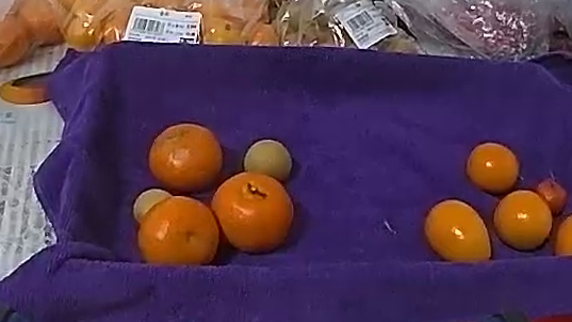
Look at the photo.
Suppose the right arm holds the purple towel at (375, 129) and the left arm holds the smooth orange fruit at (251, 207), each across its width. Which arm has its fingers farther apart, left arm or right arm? right arm
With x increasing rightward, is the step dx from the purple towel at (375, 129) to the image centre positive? no
